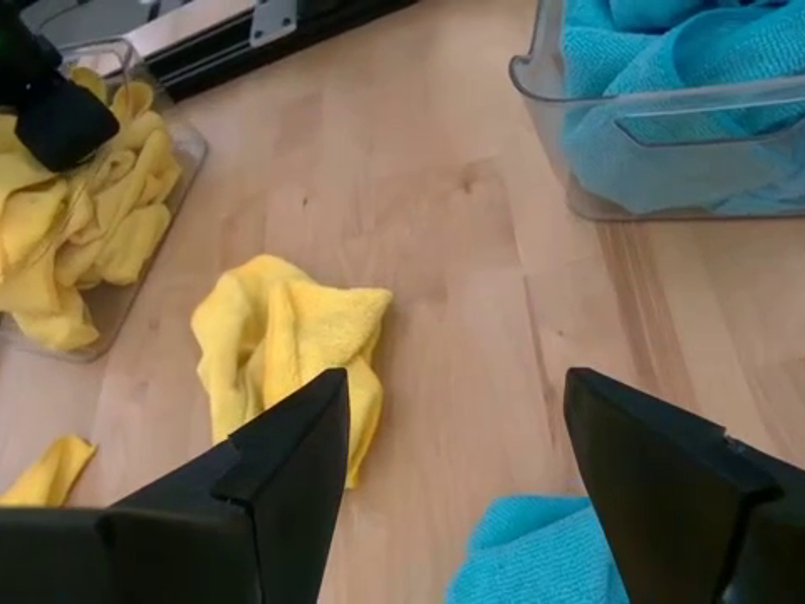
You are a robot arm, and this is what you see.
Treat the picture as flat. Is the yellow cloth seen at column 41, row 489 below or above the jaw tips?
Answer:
below
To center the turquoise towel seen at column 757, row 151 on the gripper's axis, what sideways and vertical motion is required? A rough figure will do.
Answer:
right: 140 mm and up: 39 mm
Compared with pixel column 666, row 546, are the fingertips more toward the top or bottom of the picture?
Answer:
top
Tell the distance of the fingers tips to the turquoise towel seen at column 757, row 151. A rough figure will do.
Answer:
205 mm
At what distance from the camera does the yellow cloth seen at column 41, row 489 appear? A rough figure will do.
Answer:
367 mm
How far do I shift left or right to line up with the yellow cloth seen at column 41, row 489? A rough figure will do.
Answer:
left: 261 mm
